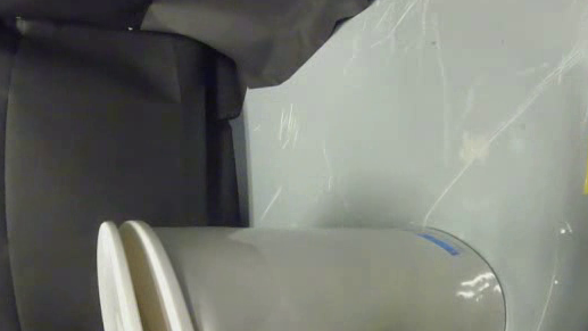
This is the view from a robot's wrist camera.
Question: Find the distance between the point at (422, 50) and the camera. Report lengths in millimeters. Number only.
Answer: 416

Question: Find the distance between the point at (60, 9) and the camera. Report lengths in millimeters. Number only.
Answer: 566

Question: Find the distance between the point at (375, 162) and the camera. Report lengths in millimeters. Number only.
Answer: 483

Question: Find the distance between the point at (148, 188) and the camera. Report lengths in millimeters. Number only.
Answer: 687

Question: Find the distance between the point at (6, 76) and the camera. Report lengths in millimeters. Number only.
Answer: 523

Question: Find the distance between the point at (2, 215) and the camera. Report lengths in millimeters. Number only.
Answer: 511

